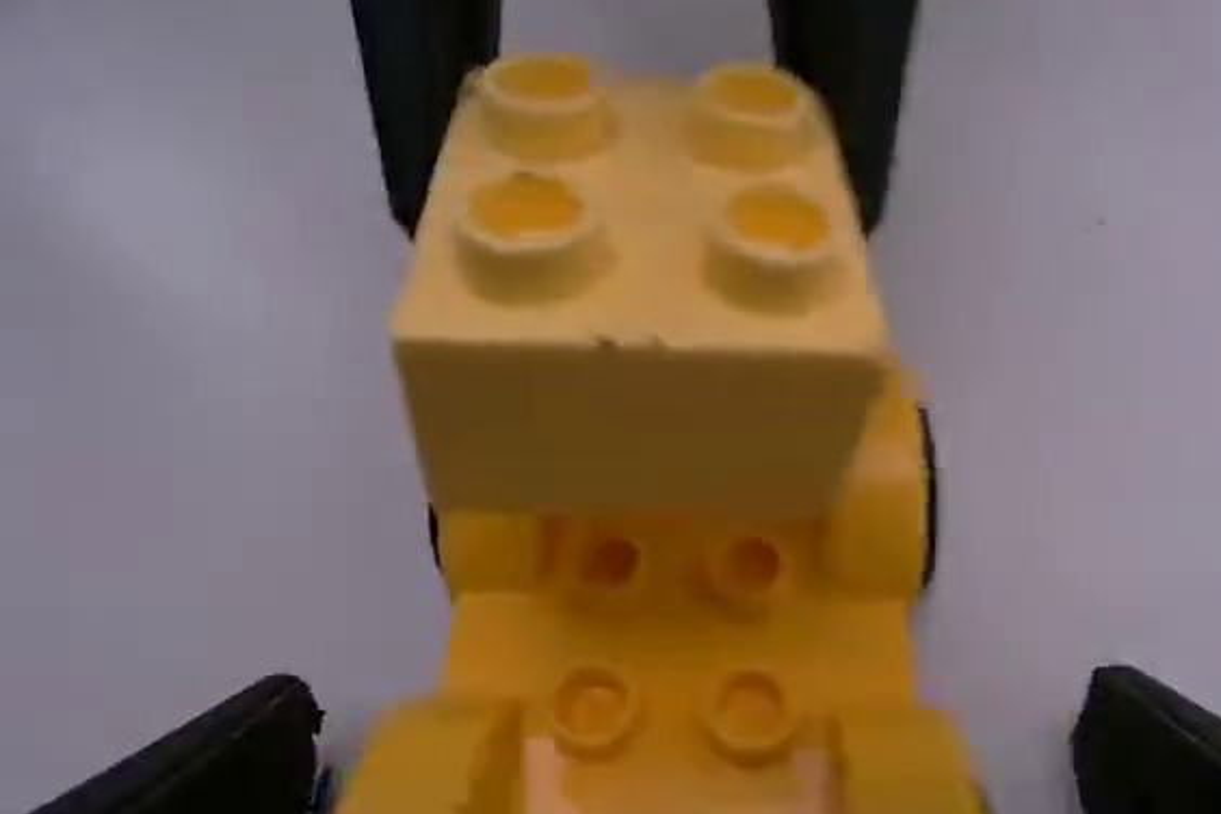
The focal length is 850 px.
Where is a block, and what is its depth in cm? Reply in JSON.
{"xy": [637, 410], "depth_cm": 5.8}
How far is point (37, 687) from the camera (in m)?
0.12
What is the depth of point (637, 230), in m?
0.06
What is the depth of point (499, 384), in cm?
5.6
